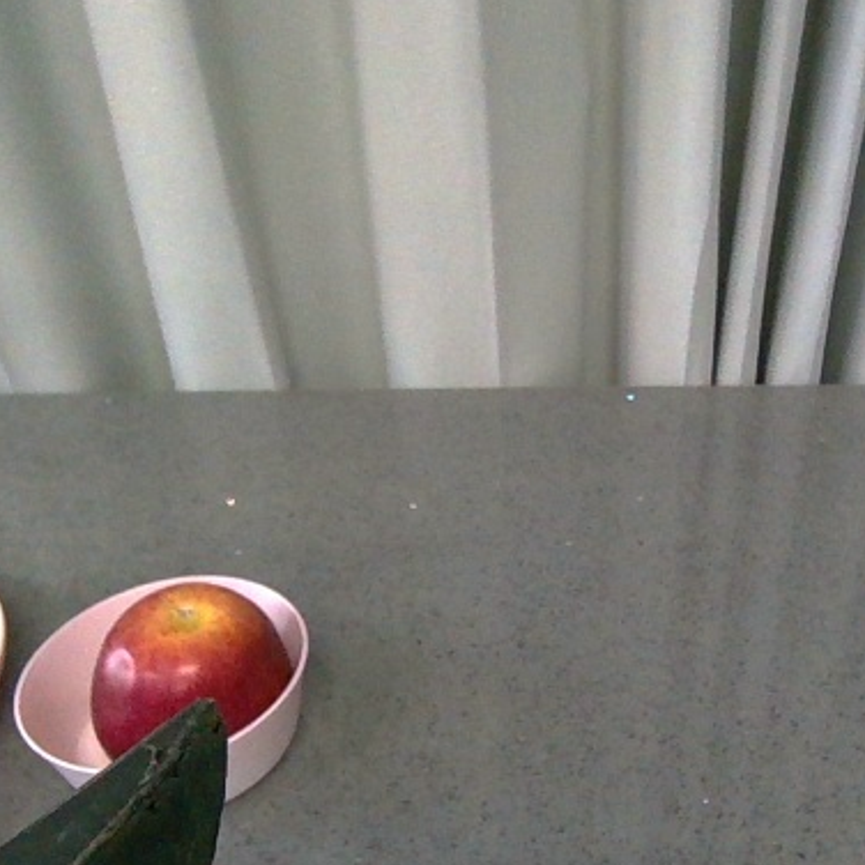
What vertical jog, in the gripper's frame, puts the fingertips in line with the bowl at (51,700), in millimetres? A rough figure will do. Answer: Down: 195 millimeters.
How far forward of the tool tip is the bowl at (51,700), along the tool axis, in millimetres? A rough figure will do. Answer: 226 millimeters.
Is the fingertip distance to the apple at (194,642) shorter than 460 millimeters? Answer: Yes.
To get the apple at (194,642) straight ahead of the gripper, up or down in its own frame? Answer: Down.
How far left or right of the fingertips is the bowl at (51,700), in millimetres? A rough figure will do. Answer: Left: 216 millimeters.
